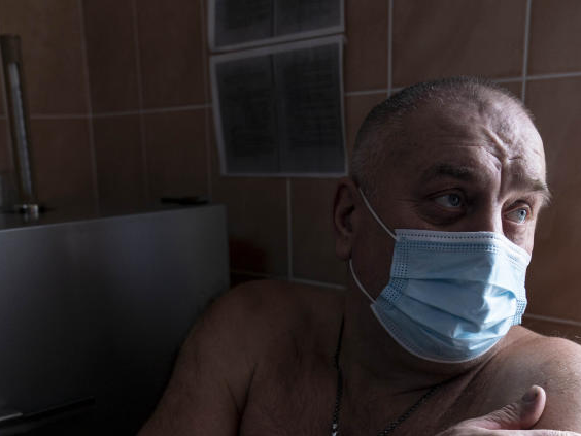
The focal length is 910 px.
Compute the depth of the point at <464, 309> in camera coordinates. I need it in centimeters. 73.7
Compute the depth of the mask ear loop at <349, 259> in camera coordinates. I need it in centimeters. 84.9
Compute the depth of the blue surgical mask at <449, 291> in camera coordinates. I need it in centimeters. 74.3
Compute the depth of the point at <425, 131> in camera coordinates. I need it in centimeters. 77.1
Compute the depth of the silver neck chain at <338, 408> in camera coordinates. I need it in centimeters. 84.9
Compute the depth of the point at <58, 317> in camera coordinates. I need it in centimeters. 88.3
